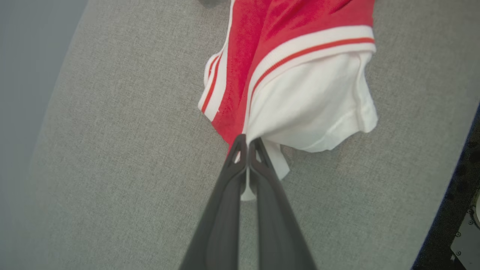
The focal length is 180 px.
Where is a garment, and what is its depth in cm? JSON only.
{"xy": [315, 44], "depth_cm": 10.8}
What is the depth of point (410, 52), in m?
0.149
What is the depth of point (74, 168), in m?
0.216
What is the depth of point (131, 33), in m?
0.207
